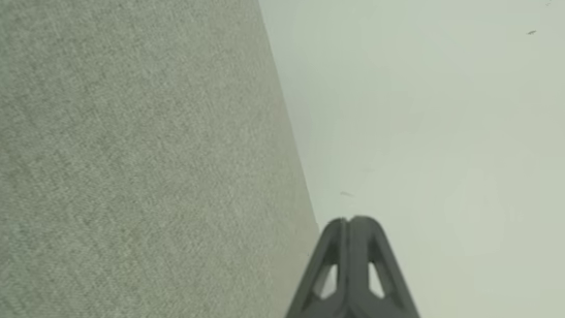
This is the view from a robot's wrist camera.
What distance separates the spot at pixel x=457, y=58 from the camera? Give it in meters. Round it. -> 0.49 meters
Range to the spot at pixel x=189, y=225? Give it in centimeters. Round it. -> 28 centimeters
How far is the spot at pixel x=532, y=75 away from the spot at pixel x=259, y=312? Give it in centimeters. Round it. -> 35 centimeters
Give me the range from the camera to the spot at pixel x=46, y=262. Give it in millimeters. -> 186 millimeters
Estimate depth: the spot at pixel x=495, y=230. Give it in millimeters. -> 550 millimeters
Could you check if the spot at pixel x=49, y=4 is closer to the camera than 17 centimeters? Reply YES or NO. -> NO
